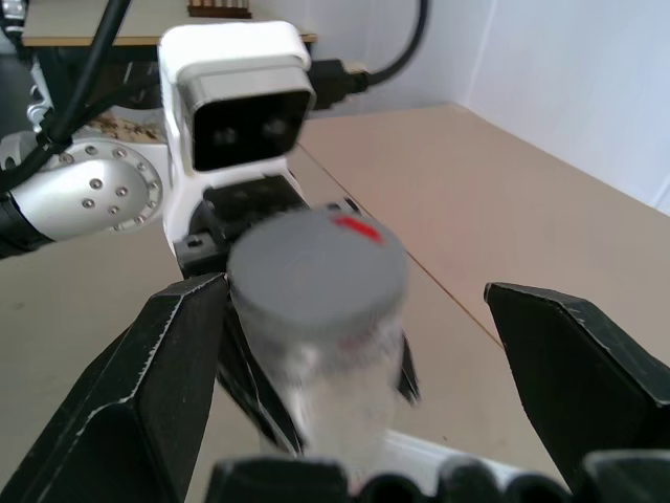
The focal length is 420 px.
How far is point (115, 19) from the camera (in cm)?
12.8
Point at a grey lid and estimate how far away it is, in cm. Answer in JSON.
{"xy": [315, 272], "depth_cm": 10.5}
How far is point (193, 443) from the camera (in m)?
0.073
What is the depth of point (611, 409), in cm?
6.3
